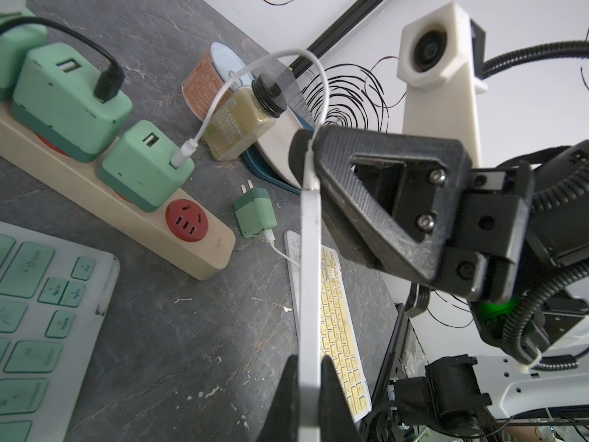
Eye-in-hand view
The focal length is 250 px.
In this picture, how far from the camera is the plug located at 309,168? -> Looking through the camera, the plug located at 309,168 is about 90 millimeters away.
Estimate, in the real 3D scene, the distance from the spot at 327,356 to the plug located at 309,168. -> Between the spot at 327,356 and the plug located at 309,168, the distance is 65 millimeters.
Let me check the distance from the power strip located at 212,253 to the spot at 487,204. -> The power strip located at 212,253 and the spot at 487,204 are 200 millimeters apart.
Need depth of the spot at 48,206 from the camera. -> The depth of the spot at 48,206 is 173 millimeters.
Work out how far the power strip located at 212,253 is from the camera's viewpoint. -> The power strip located at 212,253 is at a depth of 222 millimeters.
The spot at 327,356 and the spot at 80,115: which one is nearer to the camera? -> Of the two, the spot at 327,356 and the spot at 80,115, the one nearest the camera is the spot at 327,356.
